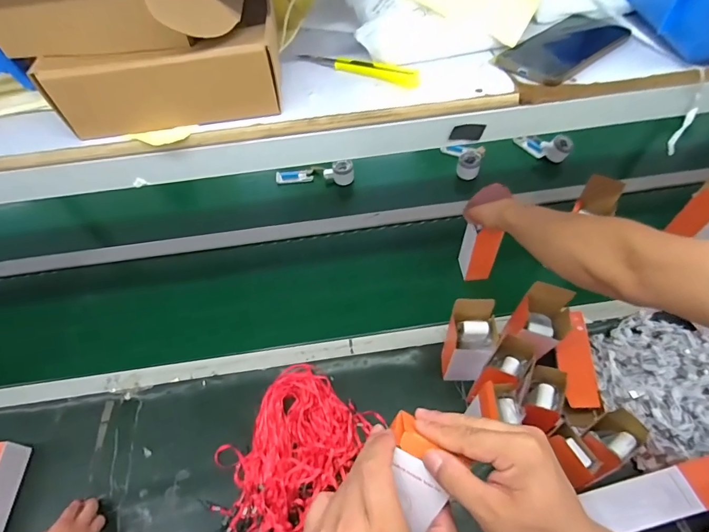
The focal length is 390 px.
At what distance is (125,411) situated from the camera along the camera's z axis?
79.3 centimetres

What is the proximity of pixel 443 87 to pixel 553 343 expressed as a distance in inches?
17.90

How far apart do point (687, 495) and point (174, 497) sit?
0.838m

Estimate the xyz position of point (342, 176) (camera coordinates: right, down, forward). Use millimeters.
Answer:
(-34, -255, 1114)

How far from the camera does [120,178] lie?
1.379 feet

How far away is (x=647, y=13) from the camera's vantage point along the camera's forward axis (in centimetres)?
45.2

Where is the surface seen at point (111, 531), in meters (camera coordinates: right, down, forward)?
(-0.424, 0.463, 0.680)

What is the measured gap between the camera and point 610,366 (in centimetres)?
73.9

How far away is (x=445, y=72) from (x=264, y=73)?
202 mm

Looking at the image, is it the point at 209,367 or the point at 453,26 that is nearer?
the point at 453,26

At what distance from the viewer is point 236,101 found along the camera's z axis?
39.2cm

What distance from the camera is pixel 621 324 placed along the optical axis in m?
0.836

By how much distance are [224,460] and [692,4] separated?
909 mm

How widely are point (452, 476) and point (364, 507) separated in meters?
0.071

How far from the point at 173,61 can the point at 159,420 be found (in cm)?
68.9

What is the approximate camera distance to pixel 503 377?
0.595 meters

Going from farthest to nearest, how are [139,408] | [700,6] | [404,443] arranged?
[139,408]
[700,6]
[404,443]

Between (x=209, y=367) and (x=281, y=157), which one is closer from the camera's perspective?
(x=281, y=157)

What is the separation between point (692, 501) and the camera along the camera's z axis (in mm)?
588

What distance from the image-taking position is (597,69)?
485mm

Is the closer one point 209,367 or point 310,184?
point 209,367

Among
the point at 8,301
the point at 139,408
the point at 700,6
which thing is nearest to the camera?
the point at 700,6

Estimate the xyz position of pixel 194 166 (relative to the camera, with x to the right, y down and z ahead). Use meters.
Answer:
(-0.182, -0.114, 0.444)
